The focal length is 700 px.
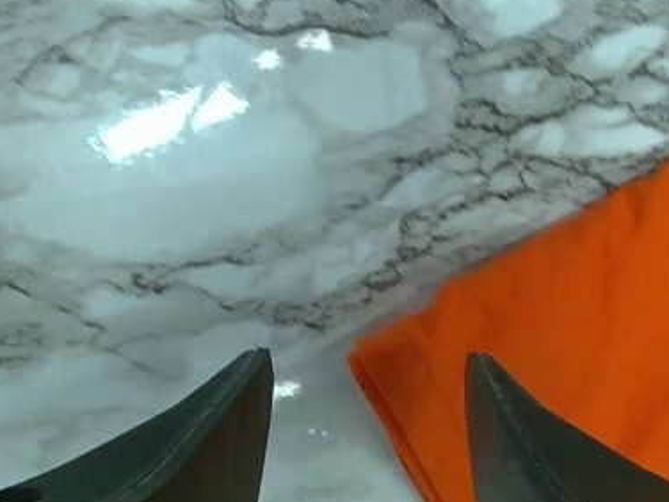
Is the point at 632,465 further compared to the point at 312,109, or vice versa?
the point at 312,109

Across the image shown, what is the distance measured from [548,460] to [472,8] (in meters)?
0.124

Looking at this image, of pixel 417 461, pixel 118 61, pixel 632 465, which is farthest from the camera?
pixel 417 461

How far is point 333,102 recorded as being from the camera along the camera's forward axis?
6.94 inches

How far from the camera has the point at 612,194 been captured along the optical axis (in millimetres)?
183

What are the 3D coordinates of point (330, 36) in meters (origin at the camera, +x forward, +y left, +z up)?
(0.173, 0.001, 0.052)

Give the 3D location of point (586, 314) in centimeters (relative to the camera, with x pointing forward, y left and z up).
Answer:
(18.5, -6.9, -1.7)

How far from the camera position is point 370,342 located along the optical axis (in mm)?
188

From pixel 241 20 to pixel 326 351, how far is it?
0.285 feet

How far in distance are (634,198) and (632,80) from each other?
0.031 meters

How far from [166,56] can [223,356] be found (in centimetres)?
7.7

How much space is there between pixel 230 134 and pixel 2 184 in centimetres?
5.7

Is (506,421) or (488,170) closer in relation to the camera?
(506,421)

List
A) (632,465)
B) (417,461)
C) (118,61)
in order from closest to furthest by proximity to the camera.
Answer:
(632,465), (118,61), (417,461)

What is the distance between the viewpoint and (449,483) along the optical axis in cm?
19.3

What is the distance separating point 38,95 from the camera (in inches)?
6.84

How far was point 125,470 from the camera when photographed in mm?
86

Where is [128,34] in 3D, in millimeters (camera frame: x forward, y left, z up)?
(172, 48, 51)

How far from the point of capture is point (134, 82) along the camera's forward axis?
0.571ft

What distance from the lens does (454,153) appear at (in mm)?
180

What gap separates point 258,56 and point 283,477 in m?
0.114

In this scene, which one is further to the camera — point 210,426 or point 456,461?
point 456,461

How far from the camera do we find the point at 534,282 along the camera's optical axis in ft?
0.603
